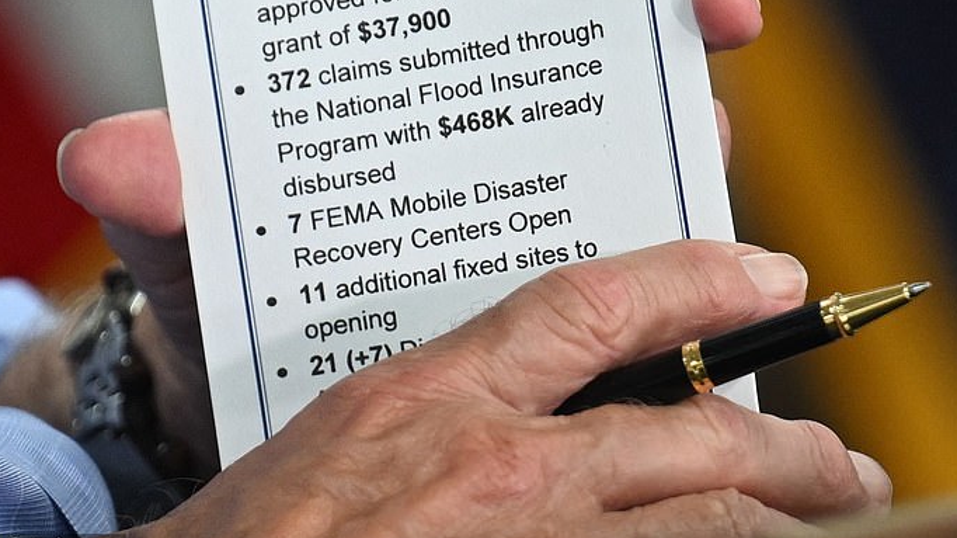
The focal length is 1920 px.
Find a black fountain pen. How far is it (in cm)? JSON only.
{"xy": [740, 351], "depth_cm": 34.8}
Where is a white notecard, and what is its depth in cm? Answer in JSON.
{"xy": [423, 61], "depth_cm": 39.0}
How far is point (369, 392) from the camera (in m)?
0.34
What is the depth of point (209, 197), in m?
0.39
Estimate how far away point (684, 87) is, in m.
0.39
